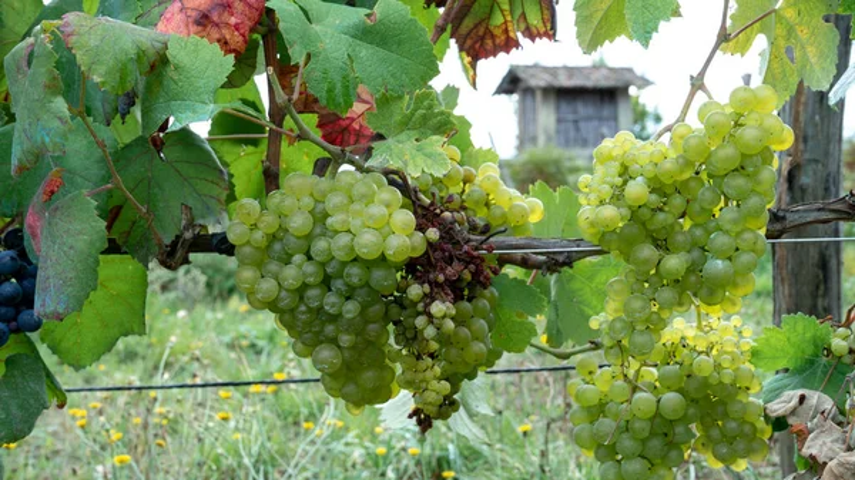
measured depth of the vine stem near (120,183): 0.822 m
closer: point (612,0) or the green grape cluster near (329,274): the green grape cluster near (329,274)
point (399,312) depth value: 0.812 m
depth at point (190,98): 0.789 m
depth of point (677,359): 0.897 m
